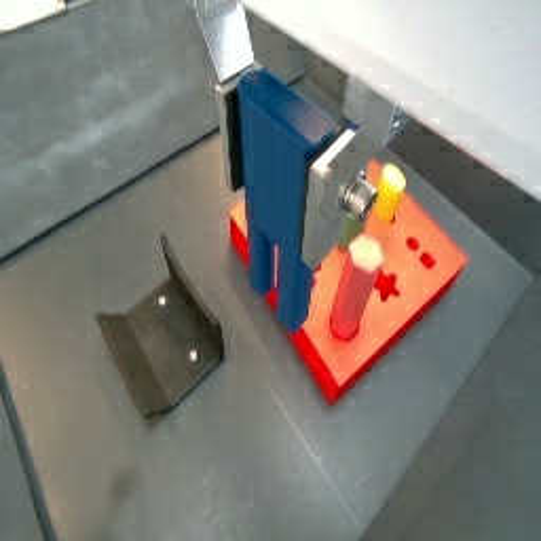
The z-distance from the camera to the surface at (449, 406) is 15.6 in.
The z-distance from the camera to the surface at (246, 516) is 13.4 in.
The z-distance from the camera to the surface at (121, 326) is 16.2 in.
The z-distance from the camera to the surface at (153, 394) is 14.7 in.
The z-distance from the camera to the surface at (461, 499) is 12.1 in.
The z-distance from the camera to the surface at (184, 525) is 13.2 in.
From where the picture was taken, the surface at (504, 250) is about 19.8 in away.
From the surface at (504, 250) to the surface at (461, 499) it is 12.9 in.
